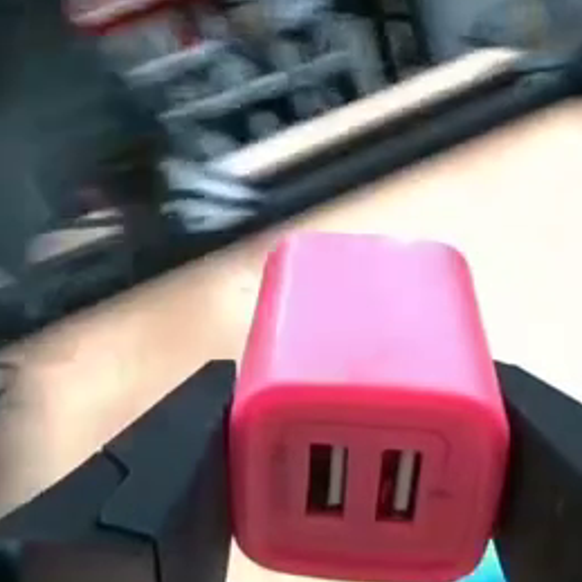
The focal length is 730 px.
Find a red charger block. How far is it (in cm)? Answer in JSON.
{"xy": [369, 439], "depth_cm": 8.2}
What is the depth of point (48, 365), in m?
0.51
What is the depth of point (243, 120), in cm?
226.5
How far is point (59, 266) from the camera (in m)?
0.58
